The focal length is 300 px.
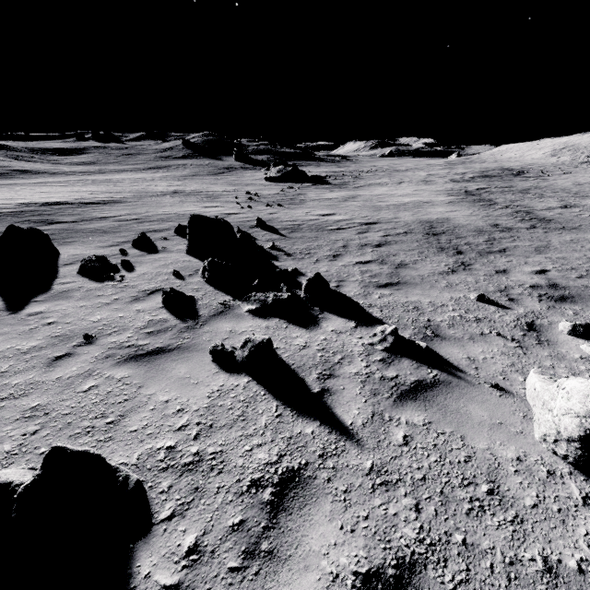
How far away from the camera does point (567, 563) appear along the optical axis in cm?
232

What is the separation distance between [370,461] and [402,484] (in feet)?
1.16

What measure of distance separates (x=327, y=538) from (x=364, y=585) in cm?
38

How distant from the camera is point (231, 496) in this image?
2.73 metres

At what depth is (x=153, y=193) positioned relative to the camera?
1011 inches

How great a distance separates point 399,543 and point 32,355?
5618mm

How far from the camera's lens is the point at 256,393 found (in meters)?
3.98

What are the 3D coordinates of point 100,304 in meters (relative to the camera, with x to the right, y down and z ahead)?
(-4.27, 0.21, 6.45)

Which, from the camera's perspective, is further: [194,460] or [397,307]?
[397,307]

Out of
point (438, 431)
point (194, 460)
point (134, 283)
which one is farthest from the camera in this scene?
point (134, 283)

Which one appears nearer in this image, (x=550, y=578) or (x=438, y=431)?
(x=550, y=578)

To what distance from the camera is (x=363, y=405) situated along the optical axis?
12.5 feet

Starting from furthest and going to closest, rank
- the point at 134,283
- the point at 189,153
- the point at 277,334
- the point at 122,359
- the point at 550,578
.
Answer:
the point at 189,153
the point at 134,283
the point at 277,334
the point at 122,359
the point at 550,578

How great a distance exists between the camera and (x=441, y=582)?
2.20 metres

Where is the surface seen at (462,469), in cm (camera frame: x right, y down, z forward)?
(172, 179, 303)

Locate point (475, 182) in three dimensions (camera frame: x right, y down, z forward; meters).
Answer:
(20.41, -12.79, 33.41)

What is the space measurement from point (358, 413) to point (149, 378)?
2.94 m

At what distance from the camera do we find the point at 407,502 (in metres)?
2.71

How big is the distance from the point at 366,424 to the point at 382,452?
0.38m

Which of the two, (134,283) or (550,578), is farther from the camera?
(134,283)

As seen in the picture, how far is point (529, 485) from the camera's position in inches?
114

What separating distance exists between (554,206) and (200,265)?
22458mm

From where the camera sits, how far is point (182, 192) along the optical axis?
87.2ft
